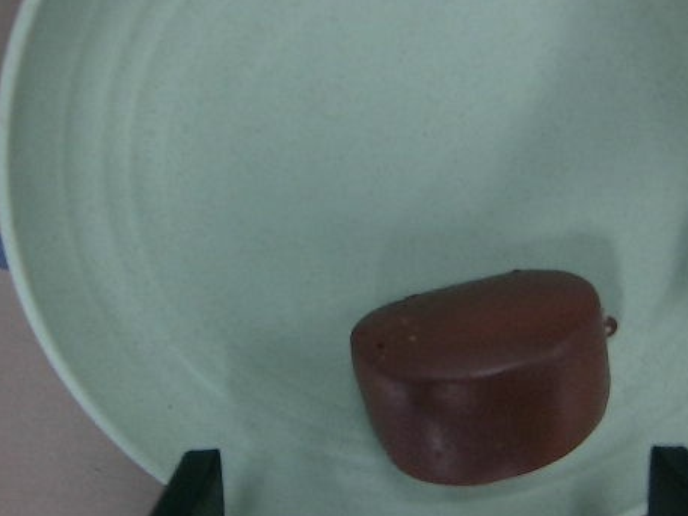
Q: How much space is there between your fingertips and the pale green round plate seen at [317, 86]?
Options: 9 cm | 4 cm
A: 9 cm
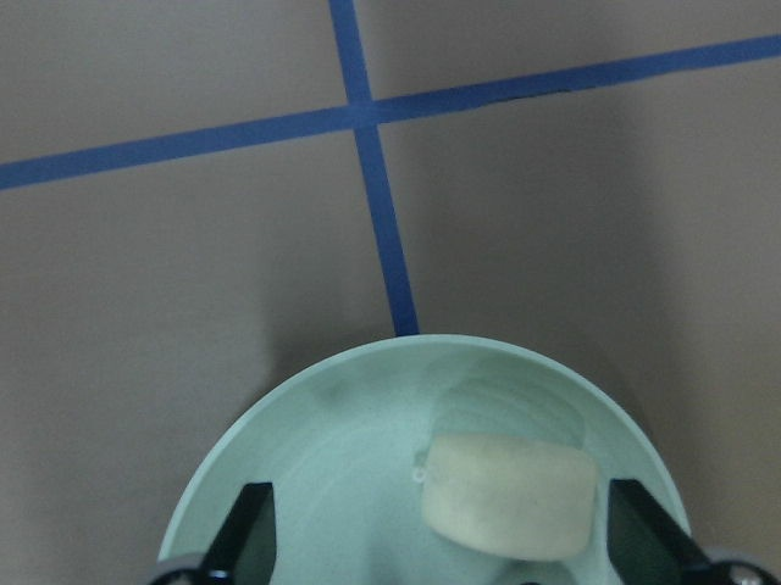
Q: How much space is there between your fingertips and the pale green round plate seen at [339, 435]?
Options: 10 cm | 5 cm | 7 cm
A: 7 cm
